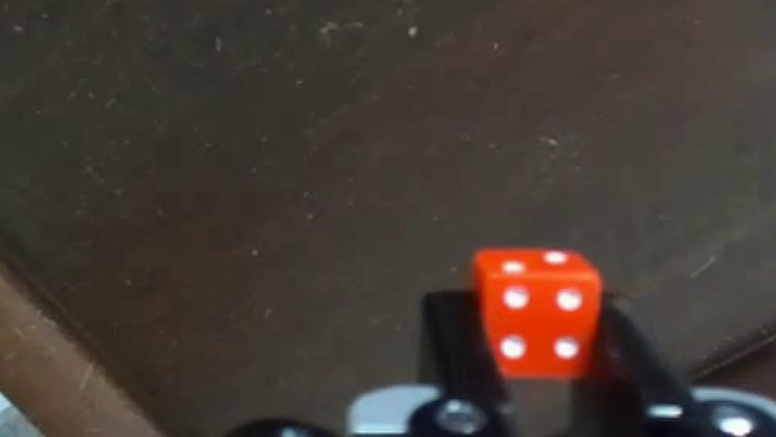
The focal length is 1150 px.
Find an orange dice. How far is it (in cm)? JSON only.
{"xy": [533, 282], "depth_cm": 15.8}
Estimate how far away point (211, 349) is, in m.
0.486
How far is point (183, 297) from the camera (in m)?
0.474
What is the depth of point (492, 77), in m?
0.416
